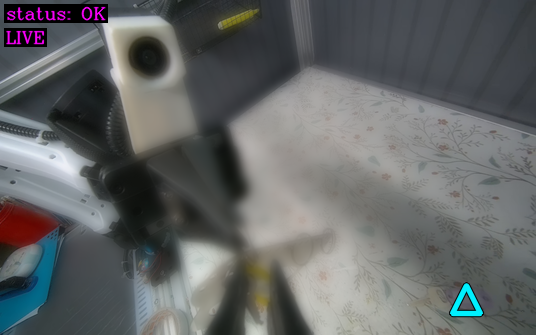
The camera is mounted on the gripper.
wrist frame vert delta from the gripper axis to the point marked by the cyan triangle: Down: 19 centimeters.
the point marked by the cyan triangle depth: 26 centimeters.
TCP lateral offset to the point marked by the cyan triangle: Right: 29 centimeters.
